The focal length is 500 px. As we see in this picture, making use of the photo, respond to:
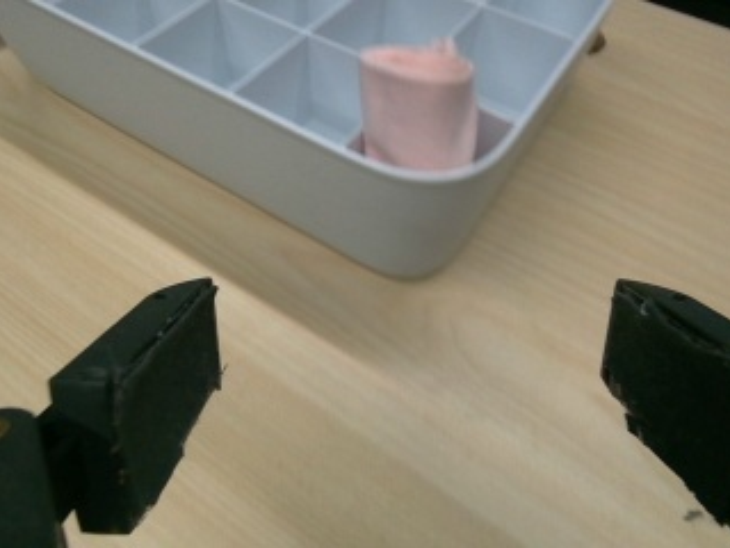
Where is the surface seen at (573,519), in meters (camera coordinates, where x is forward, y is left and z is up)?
(0.186, -0.079, -0.093)

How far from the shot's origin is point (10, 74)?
0.314 m

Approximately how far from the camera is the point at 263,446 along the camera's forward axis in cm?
19.7

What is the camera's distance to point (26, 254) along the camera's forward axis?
0.241 m

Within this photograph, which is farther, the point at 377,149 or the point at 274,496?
the point at 377,149

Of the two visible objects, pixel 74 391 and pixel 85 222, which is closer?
pixel 74 391

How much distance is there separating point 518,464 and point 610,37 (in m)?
0.324

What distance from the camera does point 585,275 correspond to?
0.813ft

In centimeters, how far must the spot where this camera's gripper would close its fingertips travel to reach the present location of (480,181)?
8.9

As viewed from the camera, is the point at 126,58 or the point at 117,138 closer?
the point at 126,58

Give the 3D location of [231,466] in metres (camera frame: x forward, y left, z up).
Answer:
(0.192, 0.052, -0.075)

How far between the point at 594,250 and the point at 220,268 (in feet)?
0.624

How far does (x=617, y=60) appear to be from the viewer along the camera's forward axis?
348 mm

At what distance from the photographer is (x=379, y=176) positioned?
0.173 metres

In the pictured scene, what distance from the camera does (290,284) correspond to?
23.7 centimetres

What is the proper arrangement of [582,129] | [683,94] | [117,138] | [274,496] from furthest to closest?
1. [683,94]
2. [582,129]
3. [117,138]
4. [274,496]

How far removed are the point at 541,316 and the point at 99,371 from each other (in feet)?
0.680

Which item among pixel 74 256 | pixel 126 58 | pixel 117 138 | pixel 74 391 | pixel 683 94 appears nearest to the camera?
pixel 74 391

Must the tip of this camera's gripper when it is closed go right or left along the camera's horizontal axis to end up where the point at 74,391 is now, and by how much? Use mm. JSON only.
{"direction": "left", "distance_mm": 46}

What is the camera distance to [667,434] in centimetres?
7.8

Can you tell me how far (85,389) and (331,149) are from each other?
12.8 centimetres

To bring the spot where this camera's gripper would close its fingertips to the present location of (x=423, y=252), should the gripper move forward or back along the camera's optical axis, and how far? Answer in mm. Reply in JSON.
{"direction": "forward", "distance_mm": 100}

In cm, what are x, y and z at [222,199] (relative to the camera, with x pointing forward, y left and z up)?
(26.4, 7.6, 3.9)

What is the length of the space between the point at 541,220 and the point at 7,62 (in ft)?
1.141

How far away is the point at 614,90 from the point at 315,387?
0.921 ft

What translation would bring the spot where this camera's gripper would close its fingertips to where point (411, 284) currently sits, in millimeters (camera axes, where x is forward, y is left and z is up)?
(128, -13, 1)

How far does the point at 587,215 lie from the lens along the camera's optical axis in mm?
269
